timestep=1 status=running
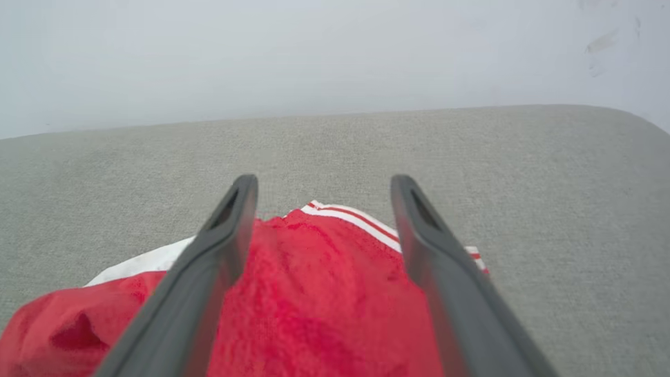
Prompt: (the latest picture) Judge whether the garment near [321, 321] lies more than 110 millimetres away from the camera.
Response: Yep

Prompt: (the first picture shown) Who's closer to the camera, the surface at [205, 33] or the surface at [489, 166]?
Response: The surface at [489, 166]

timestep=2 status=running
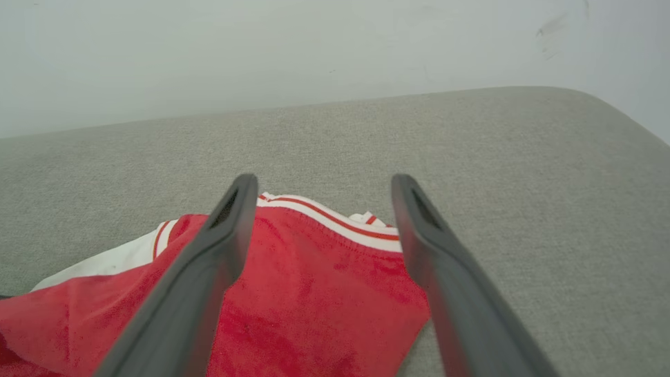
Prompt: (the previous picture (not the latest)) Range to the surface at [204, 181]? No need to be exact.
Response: 350 millimetres

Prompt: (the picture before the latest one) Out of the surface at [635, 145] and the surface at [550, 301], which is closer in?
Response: The surface at [550, 301]

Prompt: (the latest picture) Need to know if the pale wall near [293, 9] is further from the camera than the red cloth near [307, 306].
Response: Yep

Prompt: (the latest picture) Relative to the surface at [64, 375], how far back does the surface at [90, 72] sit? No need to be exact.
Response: 427 millimetres

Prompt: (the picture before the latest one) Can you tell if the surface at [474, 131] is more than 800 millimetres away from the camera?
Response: Nope

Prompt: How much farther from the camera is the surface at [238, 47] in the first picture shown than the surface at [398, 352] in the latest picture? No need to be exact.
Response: 402 millimetres

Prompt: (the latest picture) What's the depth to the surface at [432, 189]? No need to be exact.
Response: 284 millimetres

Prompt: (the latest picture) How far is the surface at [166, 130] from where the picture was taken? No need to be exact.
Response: 419 millimetres

